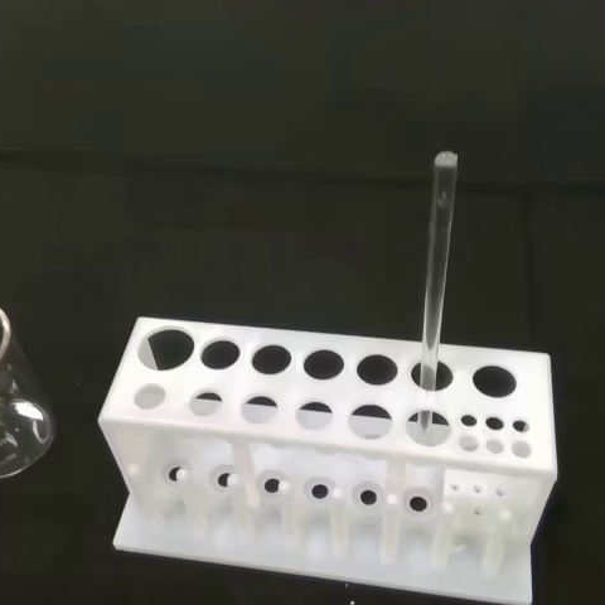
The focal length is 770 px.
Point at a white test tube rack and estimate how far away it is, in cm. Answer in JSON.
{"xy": [308, 485], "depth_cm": 45.7}
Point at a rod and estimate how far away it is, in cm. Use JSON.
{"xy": [445, 164], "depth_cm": 26.6}
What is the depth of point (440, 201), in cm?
27.8
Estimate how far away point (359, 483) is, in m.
0.455
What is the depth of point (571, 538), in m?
0.431
